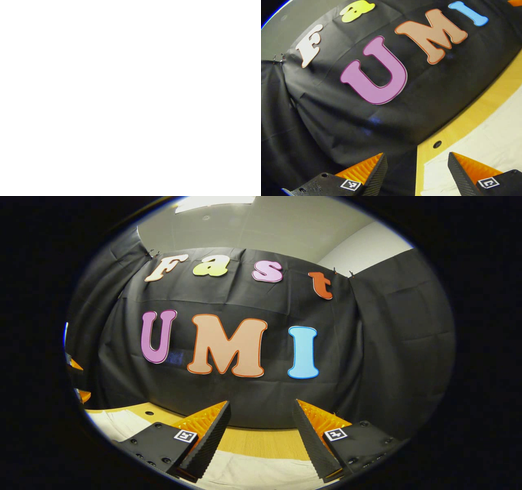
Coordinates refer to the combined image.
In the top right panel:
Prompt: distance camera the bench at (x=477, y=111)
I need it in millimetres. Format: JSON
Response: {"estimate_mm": 474}

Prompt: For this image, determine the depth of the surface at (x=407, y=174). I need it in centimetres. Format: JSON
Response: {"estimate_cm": 70.7}

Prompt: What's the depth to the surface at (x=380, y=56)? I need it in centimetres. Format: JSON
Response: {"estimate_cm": 60.7}

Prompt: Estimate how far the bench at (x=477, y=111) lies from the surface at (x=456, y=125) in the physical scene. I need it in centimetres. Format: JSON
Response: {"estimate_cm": 13.9}

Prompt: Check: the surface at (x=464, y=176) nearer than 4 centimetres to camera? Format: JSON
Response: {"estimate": false}

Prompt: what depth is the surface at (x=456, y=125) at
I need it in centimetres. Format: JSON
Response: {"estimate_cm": 54.5}

